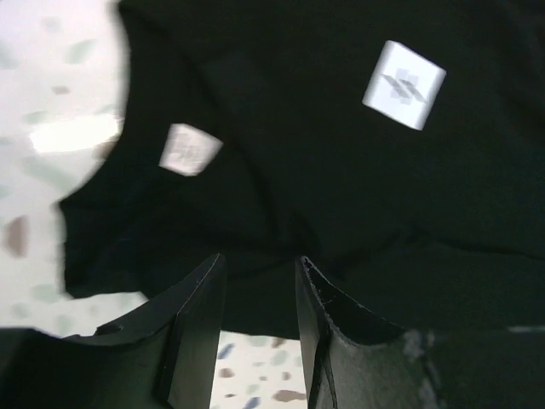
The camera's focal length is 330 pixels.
Operator: Tell me the distance from the viewpoint to pixel (136, 280).
Robot: 22.4cm.
Operator: Tell me the distance from the viewpoint to pixel (333, 144).
Robot: 23.4cm.
Operator: Tell me the distance from the viewpoint to pixel (306, 308).
Robot: 9.9cm.
Operator: Tell me the distance from the viewpoint to pixel (409, 154).
Robot: 25.2cm.
Operator: Tell me the distance from the viewpoint to pixel (431, 214).
Robot: 26.7cm.
Operator: Tell me the distance from the viewpoint to pixel (323, 342).
Robot: 6.7cm.
Operator: Please tell me the depth of pixel (139, 106) as seen from the camera.
Robot: 20.2cm.
Operator: How distant is pixel (431, 214) from pixel (136, 280)?
Robot: 22.8cm.
